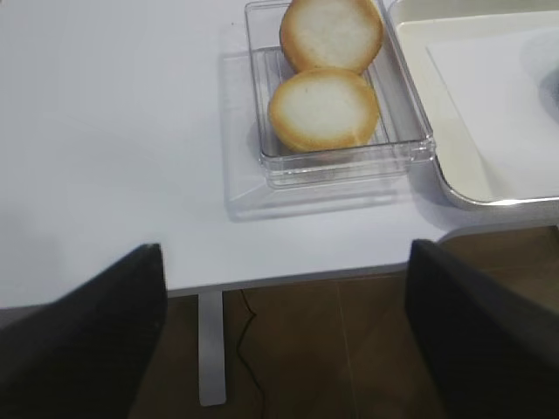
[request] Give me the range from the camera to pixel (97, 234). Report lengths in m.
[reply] 0.353 m.
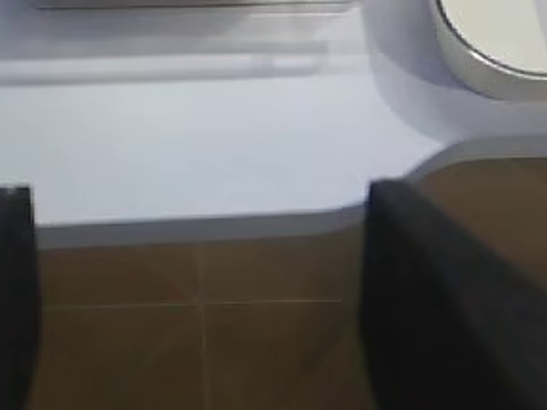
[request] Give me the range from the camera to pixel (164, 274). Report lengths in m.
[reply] 1.091 m.
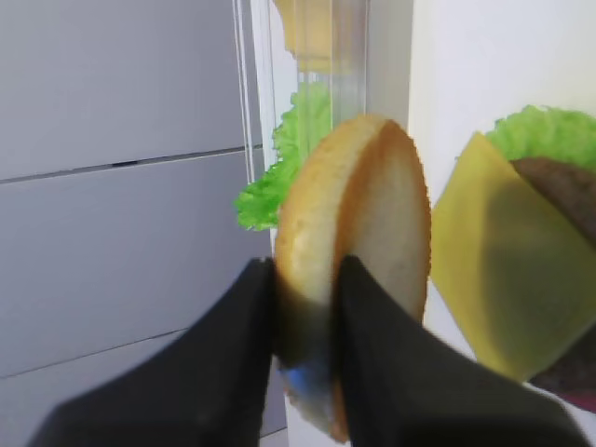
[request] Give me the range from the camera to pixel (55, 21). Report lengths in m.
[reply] 0.706 m.
